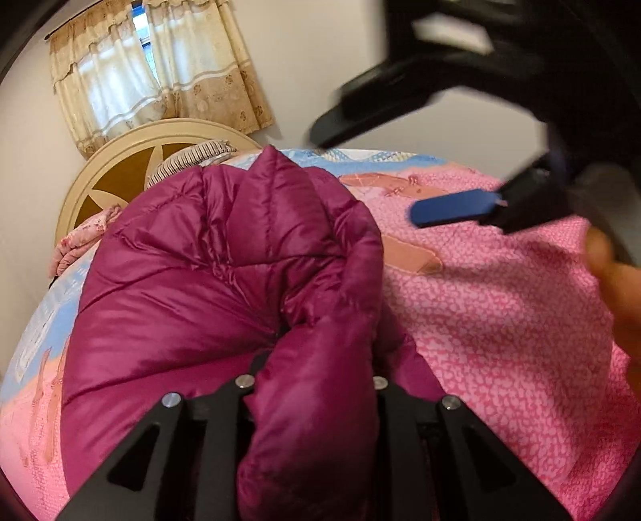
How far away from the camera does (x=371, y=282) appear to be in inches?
4.13

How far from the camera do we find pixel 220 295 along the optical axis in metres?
0.120

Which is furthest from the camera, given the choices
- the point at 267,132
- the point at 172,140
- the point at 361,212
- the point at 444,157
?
the point at 267,132

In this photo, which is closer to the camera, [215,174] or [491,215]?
[491,215]

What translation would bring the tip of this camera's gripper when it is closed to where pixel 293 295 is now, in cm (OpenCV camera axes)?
(-0.9, -2.5, -1.5)

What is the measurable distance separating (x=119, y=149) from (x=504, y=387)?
1.976 meters

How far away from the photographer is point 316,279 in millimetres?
113

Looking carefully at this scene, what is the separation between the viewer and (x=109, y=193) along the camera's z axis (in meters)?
1.208

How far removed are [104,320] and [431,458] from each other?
16.8 centimetres

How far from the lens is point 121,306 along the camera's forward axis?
109 mm

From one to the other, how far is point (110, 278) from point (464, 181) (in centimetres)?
41.5

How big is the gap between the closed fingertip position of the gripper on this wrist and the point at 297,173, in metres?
0.094

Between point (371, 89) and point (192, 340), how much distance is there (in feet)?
0.414

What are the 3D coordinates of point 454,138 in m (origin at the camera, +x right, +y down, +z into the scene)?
(0.729, -0.699, 0.977)

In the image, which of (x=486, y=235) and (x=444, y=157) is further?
(x=444, y=157)

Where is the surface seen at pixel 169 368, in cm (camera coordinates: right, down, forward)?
(-7.0, 4.6, 9.9)

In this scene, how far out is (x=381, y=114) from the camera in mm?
64

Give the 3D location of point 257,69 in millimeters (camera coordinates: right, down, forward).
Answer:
(-429, -1560, 1359)

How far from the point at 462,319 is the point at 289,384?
12.4 cm

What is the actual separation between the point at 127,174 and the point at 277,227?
5.942 feet

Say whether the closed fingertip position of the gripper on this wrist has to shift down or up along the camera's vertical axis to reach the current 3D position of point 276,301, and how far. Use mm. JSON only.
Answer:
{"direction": "up", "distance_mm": 22}

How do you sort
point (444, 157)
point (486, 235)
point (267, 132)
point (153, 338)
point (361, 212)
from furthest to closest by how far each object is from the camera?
point (267, 132) → point (444, 157) → point (486, 235) → point (361, 212) → point (153, 338)

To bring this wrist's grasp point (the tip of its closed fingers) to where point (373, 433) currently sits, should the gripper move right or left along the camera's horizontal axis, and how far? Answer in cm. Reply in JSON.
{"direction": "right", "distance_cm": 1.8}

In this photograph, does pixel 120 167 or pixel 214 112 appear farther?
pixel 214 112

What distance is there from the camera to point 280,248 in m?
0.115

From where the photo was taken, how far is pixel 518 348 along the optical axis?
0.345 ft

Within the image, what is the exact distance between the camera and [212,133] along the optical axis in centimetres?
141.4
